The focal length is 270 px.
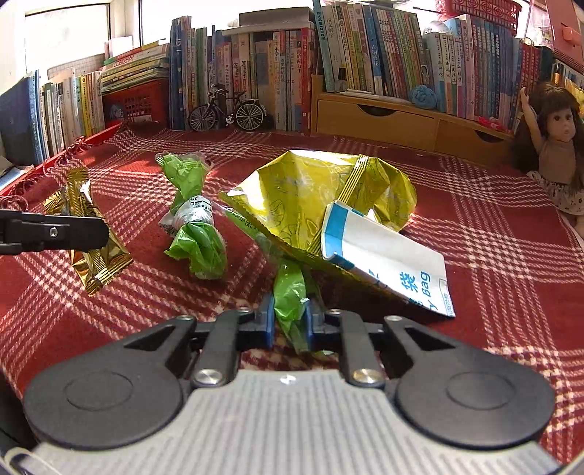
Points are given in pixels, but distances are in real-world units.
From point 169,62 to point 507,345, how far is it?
0.783 metres

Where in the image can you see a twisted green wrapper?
(193, 219)

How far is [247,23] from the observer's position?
481 mm

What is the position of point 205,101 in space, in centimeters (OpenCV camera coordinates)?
(-20.2, -31.7, 57.7)

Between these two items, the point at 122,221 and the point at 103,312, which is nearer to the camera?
the point at 103,312

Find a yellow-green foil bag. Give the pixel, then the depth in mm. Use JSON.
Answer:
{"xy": [314, 197], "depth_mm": 191}

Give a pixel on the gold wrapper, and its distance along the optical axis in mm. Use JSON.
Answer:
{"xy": [100, 263], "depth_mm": 148}

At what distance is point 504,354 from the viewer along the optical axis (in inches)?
5.46

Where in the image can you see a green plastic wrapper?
[288,285]

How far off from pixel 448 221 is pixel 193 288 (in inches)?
10.86

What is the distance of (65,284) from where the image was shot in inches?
7.54

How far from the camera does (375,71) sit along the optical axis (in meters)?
0.492

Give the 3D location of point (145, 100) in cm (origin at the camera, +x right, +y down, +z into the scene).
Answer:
(-37.5, -34.5, 57.5)

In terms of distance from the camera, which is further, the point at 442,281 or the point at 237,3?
the point at 237,3

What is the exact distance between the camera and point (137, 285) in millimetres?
200

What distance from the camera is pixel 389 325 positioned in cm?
8.4

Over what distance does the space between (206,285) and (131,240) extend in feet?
0.360

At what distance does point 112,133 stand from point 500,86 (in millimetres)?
907

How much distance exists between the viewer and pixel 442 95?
0.431m

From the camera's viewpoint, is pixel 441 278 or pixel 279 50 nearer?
pixel 441 278

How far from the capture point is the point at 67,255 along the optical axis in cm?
22.3
